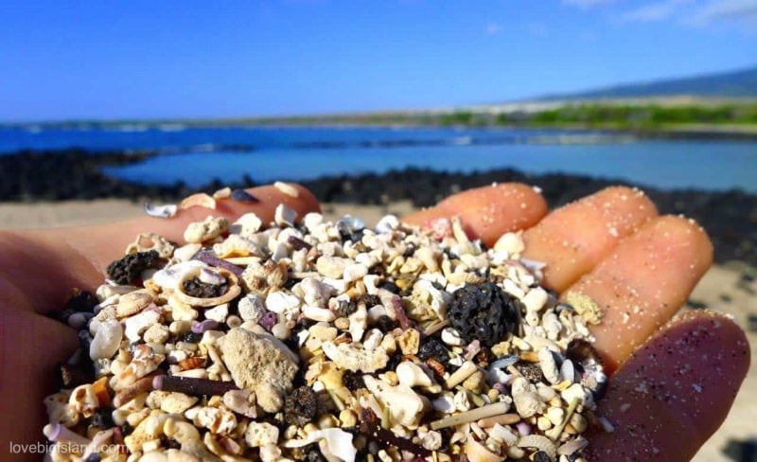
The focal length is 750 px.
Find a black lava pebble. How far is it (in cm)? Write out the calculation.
Location: (484, 312)
Edges: (449, 308), (519, 318)
Size in pixels = sqrt((519 - 449)^2 + (318 - 308)^2) = 71 px
True size ≈ 1.5 cm
Distance = focal length * true size / size in pixels = 750 * 1.5 / 71 = 15.8 cm
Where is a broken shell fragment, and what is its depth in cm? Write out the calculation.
Location: (209, 301)
Edges: (175, 292), (239, 286)
Size in pixels = sqrt((239 - 175)^2 + (292 - 286)^2) = 64 px
True size ≈ 1.3 cm
Distance = focal length * true size / size in pixels = 750 * 1.3 / 64 = 15.2 cm
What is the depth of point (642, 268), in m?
0.196
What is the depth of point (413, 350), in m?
0.147
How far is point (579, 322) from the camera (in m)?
0.177
